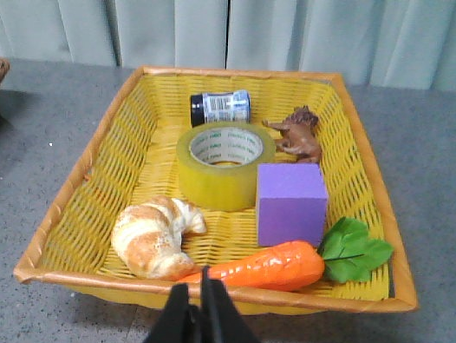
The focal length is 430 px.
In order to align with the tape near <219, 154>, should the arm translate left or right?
Right.
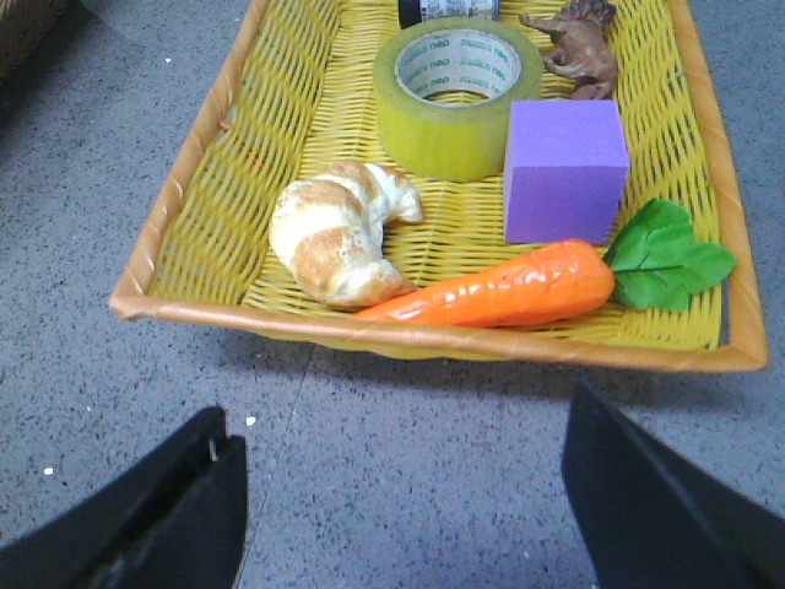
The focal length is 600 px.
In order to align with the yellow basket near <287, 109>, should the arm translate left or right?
Left.
